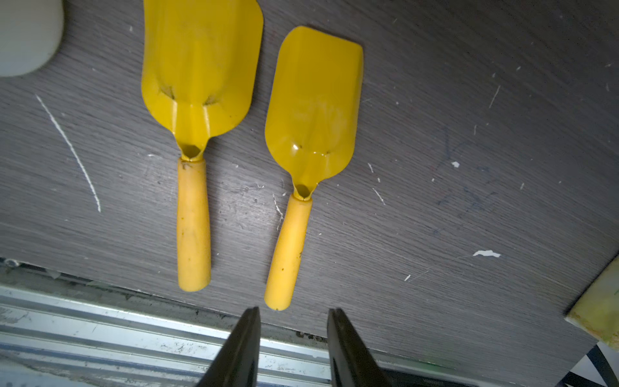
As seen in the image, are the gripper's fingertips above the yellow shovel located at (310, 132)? no
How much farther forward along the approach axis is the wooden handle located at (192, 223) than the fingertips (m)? 0.061m
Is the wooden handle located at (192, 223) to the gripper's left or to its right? left
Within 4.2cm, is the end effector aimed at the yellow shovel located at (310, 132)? no
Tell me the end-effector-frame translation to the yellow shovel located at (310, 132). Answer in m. 0.005m right / 0.060m up / 0.077m forward
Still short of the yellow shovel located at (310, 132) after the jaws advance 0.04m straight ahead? yes
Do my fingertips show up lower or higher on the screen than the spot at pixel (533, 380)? higher
